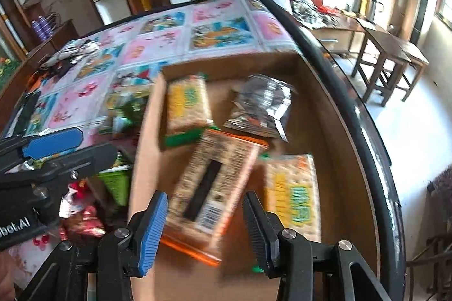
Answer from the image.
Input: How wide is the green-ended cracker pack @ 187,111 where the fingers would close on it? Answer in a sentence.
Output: The true width of the green-ended cracker pack @ 187,111 is 2.0 in.
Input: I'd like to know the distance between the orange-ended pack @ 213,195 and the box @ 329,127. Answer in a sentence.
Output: Taking depth into account, the orange-ended pack @ 213,195 and the box @ 329,127 are 5.8 in apart.
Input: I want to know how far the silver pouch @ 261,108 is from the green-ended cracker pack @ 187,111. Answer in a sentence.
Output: distance from the silver pouch @ 261,108 to the green-ended cracker pack @ 187,111 is roughly 3.3 in
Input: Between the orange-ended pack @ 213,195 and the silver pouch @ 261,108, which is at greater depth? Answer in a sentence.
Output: Between the orange-ended pack @ 213,195 and the silver pouch @ 261,108, the more distant from the lens is the silver pouch.
